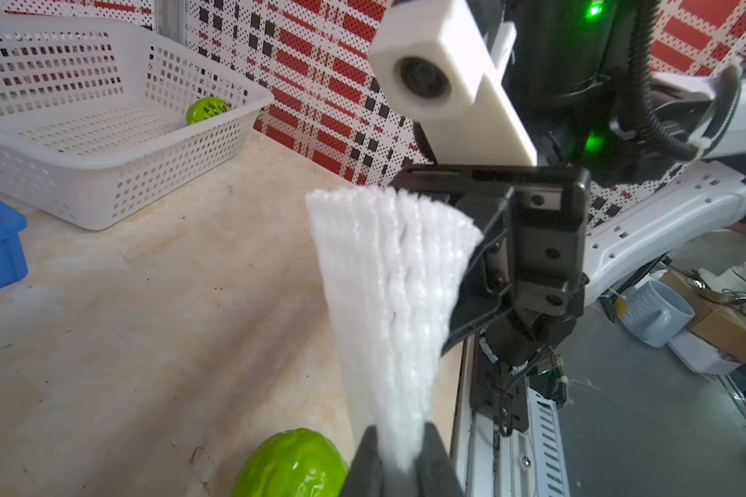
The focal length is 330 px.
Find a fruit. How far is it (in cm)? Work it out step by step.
Pixel: (214, 103)
Edge pixels: (187, 115), (224, 101)
Apparent size = √((224 − 187)² + (115 − 101)²) = 40 px
Physical size ≈ 5.6 cm
Distance = focal length × physical size ÷ apparent size = 330 × 5.6 ÷ 40 = 46.2 cm
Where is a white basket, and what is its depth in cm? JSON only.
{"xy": [60, 103], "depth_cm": 44.6}
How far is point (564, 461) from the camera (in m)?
0.367
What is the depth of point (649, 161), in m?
0.212
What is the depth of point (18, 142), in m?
0.254
